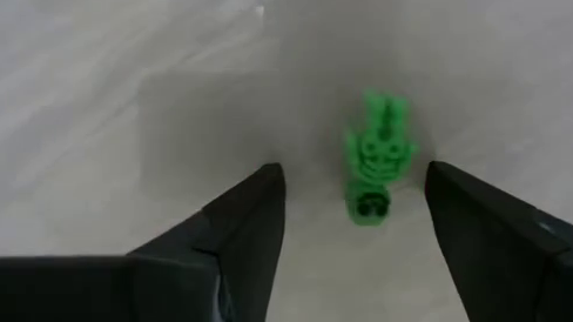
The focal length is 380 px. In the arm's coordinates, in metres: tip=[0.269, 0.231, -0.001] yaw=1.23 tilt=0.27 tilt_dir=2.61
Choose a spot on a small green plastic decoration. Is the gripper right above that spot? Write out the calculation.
Small green plastic decoration: at (375, 153)
Spot straight below the gripper: (355, 180)
Offset right in the picture ≈ 0.003 m
Offset up in the picture ≈ 0.010 m
Picture right, in the arm's axes = (cos(yaw), sin(yaw)) = (cos(1.23), sin(1.23)) = (0.334, 0.942)
Picture up, in the arm's axes = (-sin(yaw), cos(yaw)) = (-0.942, 0.334)
Move = offset right × picture right + offset up × picture up = 0.003 × (0.334, 0.942) + 0.010 × (-0.942, 0.334) = (-0.008, 0.006) m
Target = tip + move = (0.269, 0.231) + (-0.008, 0.006) = (0.261, 0.237) m
Distance to move = √((-0.008)² + 0.006²) = 0.010 m
Lined up (within 0.02 m)? 0.010 < 0.02, so yes
